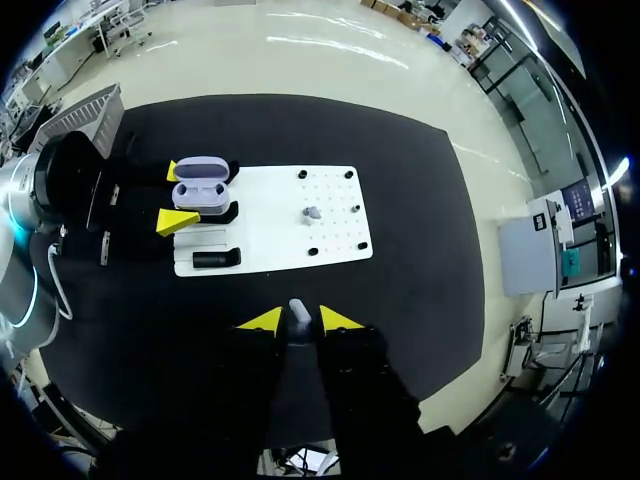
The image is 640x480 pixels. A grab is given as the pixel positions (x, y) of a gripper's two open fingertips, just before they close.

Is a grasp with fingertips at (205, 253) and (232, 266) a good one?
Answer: No

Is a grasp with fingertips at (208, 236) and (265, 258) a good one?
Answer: No

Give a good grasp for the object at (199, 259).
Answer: [[218, 244], [219, 275]]

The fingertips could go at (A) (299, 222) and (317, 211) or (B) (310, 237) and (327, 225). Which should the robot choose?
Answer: A

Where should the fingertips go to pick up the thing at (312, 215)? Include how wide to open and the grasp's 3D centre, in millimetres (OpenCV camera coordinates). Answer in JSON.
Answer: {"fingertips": [[297, 227], [320, 206]], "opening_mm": 49, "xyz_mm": [1, -24, 305]}

